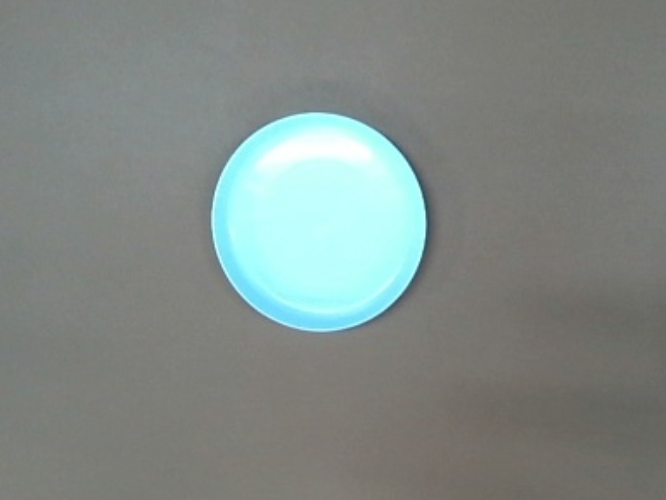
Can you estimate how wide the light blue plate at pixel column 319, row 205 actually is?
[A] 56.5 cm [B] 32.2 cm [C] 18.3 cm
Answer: [C] 18.3 cm
